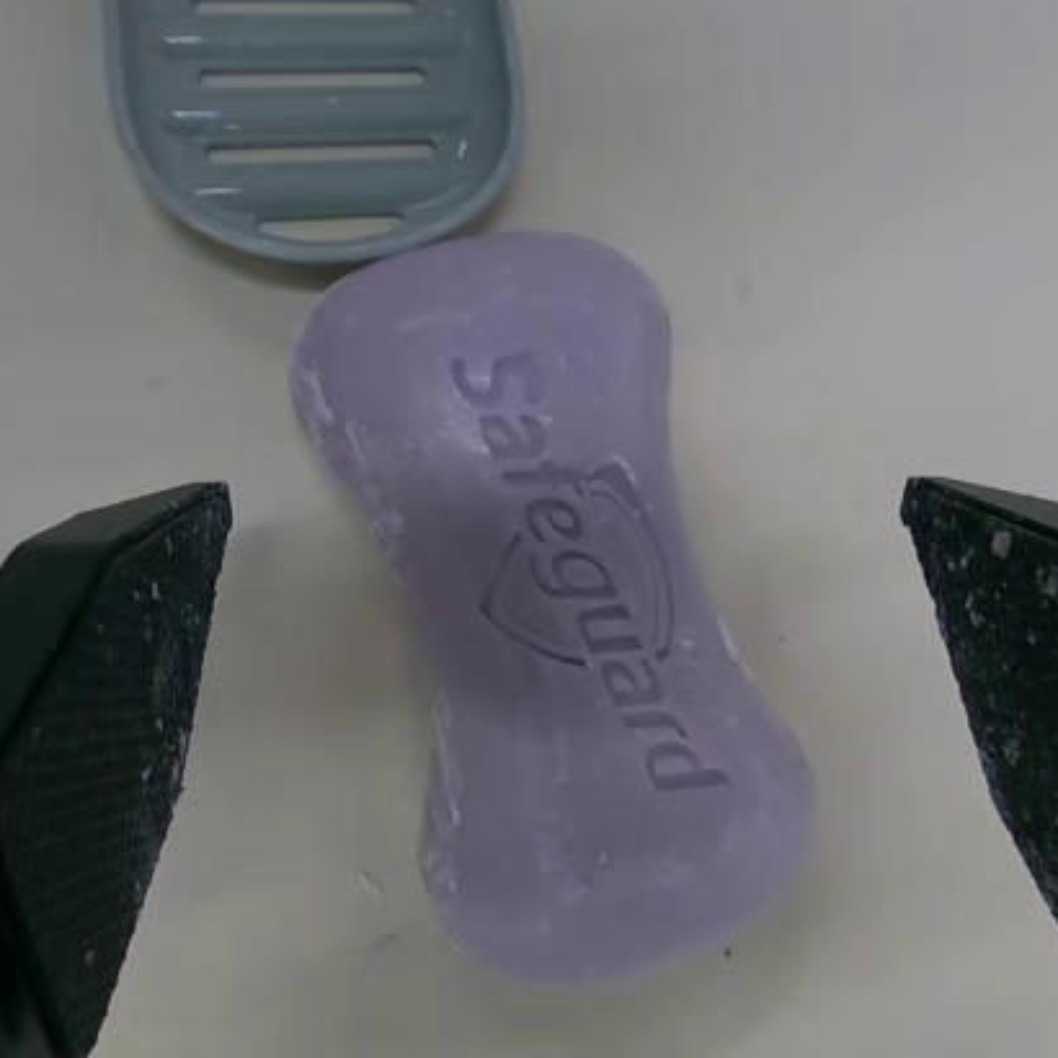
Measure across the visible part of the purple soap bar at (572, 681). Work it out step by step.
Physical span: about 8.0 cm
Opposite edges: (436, 245), (659, 960)
Span in the image = sqrt((659 - 436)^2 + (960 - 245)^2) = 749 px
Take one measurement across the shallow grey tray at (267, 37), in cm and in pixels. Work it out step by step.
Physical span: about 5.5 cm
Opposite edges: (109, 47), (509, 24)
Span in the image = sqrt((509 - 109)^2 + (47 - 24)^2) = 401 px
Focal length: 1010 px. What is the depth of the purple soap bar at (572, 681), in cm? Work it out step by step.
Distance = focal length * physical span / span in the image = 1010 * 8.0 / 749 = 10.8 cm
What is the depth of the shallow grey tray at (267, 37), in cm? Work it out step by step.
Distance = focal length * physical span / span in the image = 1010 * 5.5 / 401 = 13.9 cm
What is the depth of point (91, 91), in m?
0.134
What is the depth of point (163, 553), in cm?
8.5
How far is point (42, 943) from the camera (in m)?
0.063
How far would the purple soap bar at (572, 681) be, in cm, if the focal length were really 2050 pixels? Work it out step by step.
Distance = focal length * physical span / span in the image = 2050 * 8.0 / 749 = 21.9 cm
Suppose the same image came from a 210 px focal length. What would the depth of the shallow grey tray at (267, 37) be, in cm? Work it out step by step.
Distance = focal length * physical span / span in the image = 210 * 5.5 / 401 = 2.9 cm
